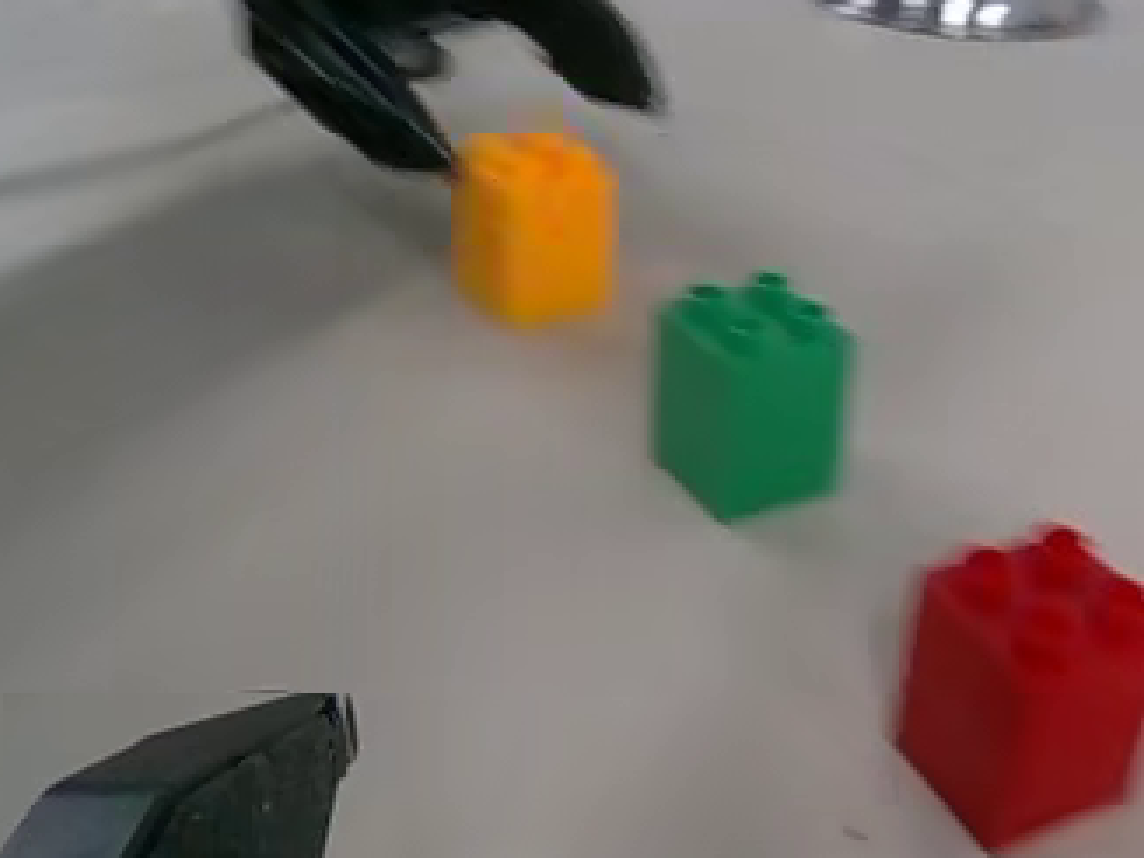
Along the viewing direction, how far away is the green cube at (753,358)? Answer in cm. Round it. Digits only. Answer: 29
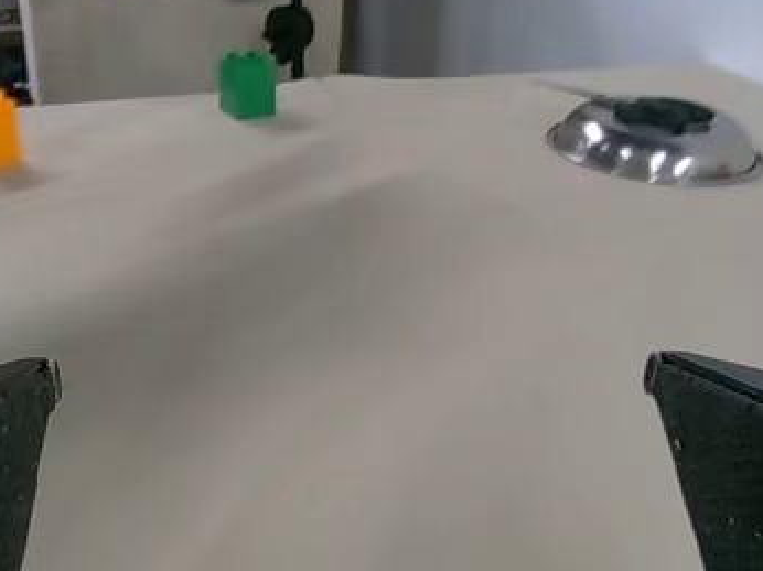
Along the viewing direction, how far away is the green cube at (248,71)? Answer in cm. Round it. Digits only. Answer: 62
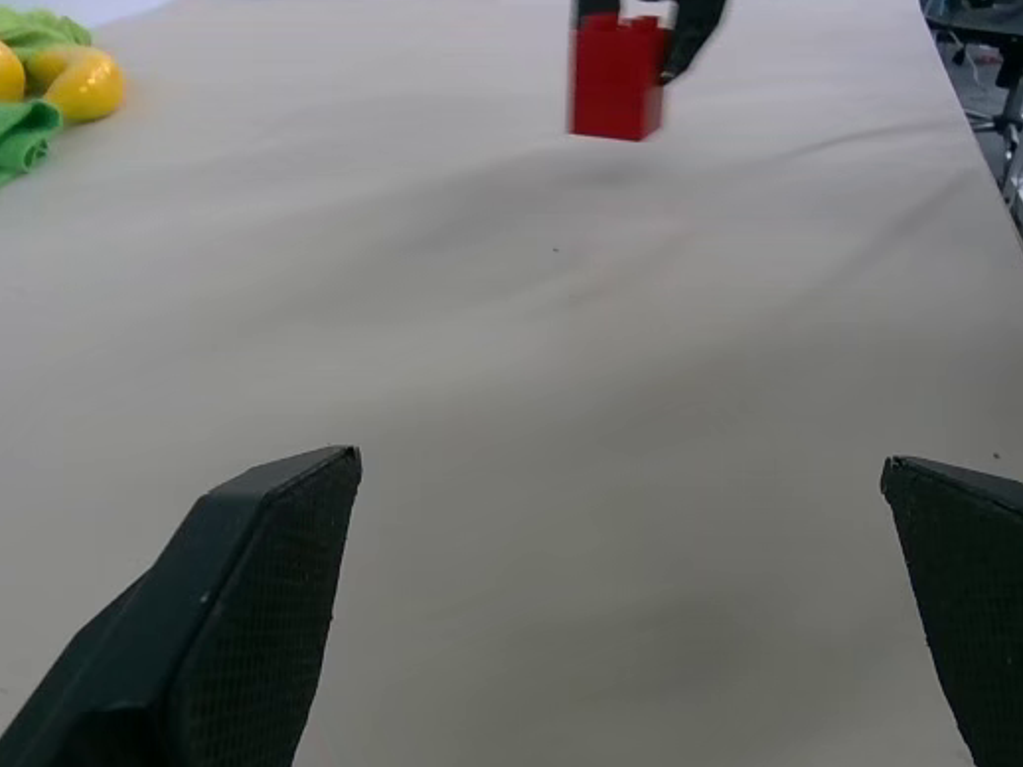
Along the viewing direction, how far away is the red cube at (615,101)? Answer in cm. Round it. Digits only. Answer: 28
